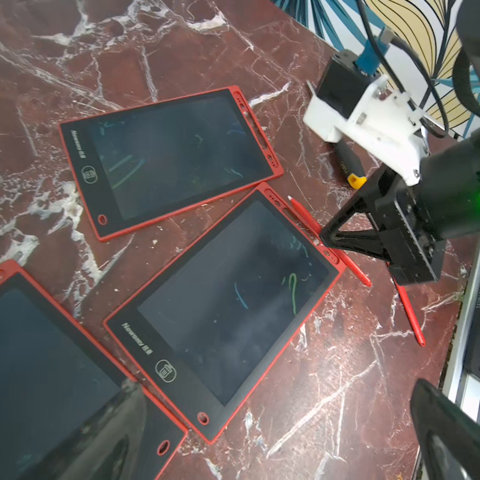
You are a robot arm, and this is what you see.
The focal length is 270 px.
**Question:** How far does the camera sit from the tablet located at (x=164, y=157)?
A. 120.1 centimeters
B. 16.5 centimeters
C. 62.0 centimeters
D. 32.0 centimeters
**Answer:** D

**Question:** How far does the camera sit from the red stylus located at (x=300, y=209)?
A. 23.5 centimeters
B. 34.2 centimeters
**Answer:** B

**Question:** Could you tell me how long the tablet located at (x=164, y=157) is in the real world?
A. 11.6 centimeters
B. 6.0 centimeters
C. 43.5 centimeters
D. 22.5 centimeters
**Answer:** D

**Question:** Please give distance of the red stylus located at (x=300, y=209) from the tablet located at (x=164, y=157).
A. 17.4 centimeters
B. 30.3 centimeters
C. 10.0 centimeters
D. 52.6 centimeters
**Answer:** A

